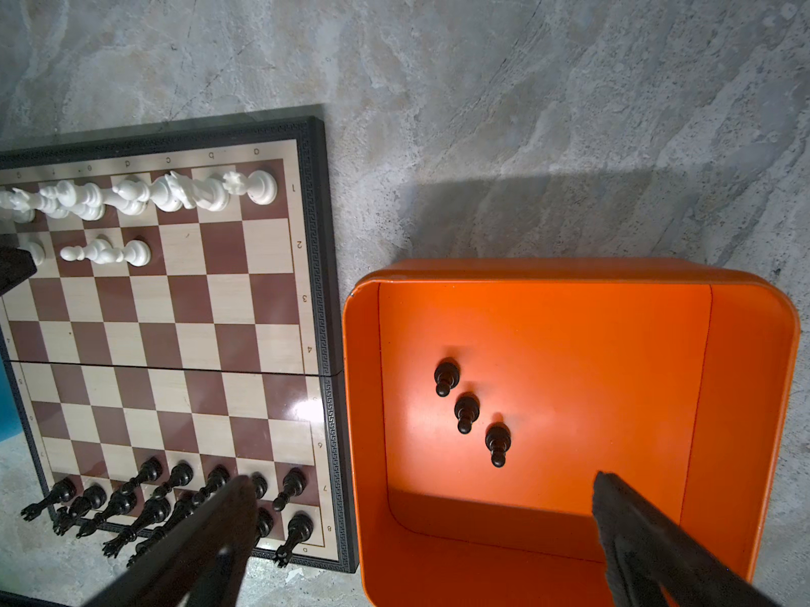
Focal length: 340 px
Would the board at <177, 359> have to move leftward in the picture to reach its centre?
no
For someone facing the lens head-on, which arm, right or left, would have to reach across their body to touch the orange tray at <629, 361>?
right
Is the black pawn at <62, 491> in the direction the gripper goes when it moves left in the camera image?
yes
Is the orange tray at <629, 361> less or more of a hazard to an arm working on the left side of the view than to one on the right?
less
